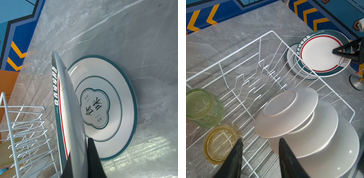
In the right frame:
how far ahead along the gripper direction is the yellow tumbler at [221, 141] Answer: 6.8 cm
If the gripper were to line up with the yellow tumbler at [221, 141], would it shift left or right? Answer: left
